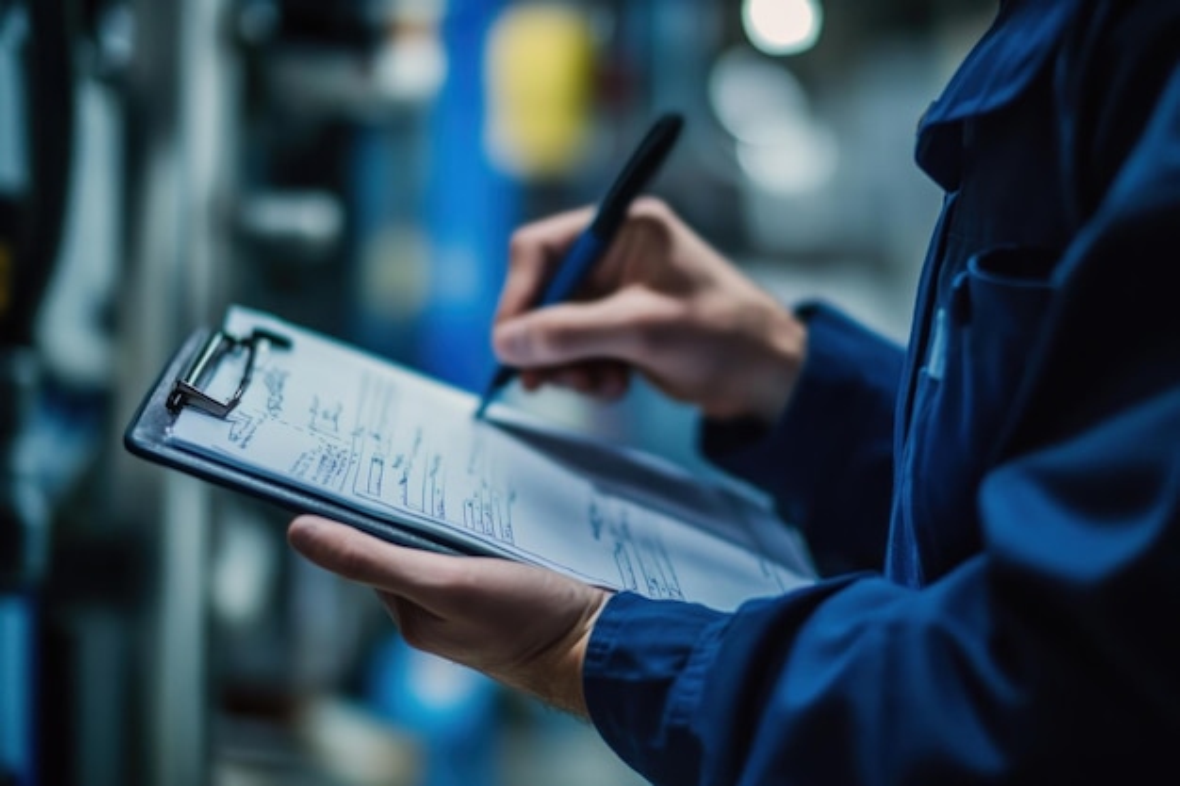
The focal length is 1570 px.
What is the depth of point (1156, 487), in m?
0.42
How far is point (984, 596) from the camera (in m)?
0.45
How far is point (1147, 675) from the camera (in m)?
0.42
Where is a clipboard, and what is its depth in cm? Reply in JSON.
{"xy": [453, 470], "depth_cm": 56.7}
